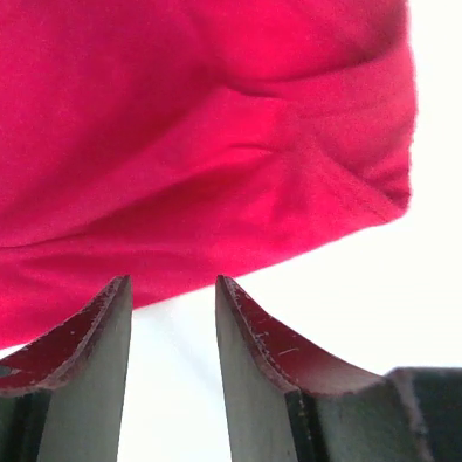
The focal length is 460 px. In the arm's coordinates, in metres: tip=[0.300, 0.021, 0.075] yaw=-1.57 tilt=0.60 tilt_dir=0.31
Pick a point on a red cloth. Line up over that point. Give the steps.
Red cloth: at (32, 125)
Going straight down, the gripper lands at: (197, 238)
Offset right in the image ≈ -0.072 m
Offset up in the image ≈ 0.047 m
Image right, in the arm's axes = (cos(yaw), sin(yaw)) = (cos(-1.57), sin(-1.57)) = (0.001, -1.000)
Image up, in the arm's axes = (-sin(yaw), cos(yaw)) = (1.000, 0.001)
Move = offset right × image right + offset up × image up = -0.072 × (0.001, -1.000) + 0.047 × (1.000, 0.001) = (0.047, 0.072) m
Goal = tip + move = (0.300, 0.021) + (0.047, 0.072) = (0.347, 0.093) m
Length of the move = √(0.047² + 0.072²) = 0.086 m
Lined up before moving (within 0.02 m)? 0.086 ≥ 0.02, so no
